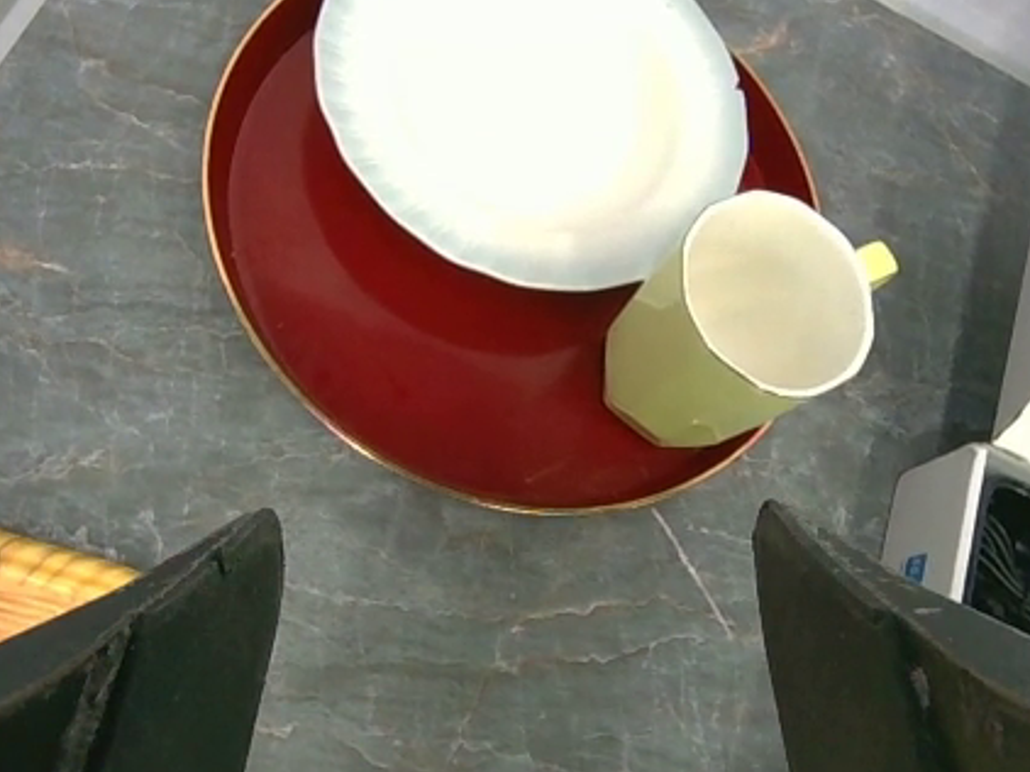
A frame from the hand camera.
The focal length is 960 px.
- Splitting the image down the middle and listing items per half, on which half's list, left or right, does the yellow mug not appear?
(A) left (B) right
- A
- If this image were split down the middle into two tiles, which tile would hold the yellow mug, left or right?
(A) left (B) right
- B
